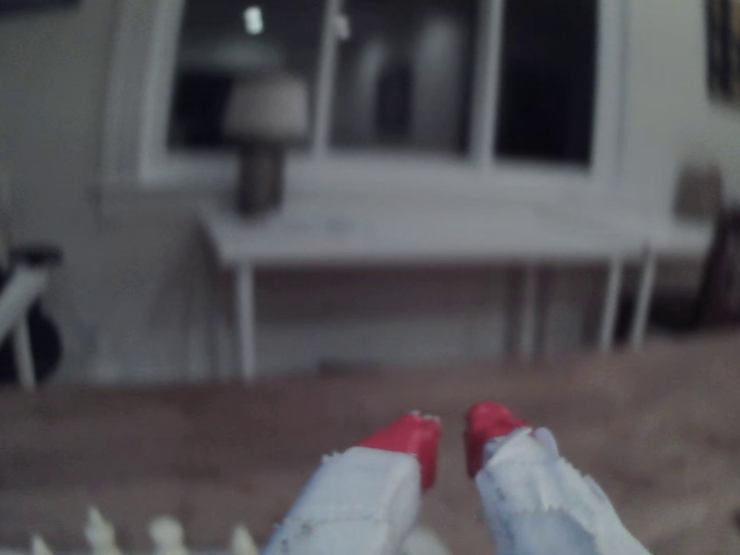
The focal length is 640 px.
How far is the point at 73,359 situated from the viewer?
157.8 centimetres

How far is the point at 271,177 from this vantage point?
1.414 m

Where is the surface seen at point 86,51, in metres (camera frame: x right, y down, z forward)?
(-0.755, -0.596, 1.391)

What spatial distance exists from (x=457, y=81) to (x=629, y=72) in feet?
2.082

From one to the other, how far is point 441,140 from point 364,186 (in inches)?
10.21

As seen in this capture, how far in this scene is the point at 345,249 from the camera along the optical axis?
3.946ft

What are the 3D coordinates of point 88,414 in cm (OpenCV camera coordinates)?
(-23.6, 11.2, 46.6)

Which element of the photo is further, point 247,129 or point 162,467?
point 247,129

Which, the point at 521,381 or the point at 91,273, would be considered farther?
the point at 91,273

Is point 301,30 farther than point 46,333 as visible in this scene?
Yes

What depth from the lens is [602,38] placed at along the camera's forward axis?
1.817m

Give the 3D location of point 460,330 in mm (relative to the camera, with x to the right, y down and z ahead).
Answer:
(273, 161, 1906)

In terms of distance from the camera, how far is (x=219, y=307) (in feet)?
5.455

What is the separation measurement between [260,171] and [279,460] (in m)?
1.043

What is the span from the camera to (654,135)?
1.937 meters

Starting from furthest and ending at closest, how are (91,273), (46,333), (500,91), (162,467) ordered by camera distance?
(500,91), (91,273), (46,333), (162,467)

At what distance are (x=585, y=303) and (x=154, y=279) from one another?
133.7 cm

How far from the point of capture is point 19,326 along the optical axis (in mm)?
909

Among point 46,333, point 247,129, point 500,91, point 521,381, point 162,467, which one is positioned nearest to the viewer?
point 162,467

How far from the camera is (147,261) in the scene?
1579mm

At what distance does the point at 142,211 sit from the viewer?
1545 mm

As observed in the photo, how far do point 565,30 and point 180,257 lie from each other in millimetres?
1332

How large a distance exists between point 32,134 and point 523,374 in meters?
1.391
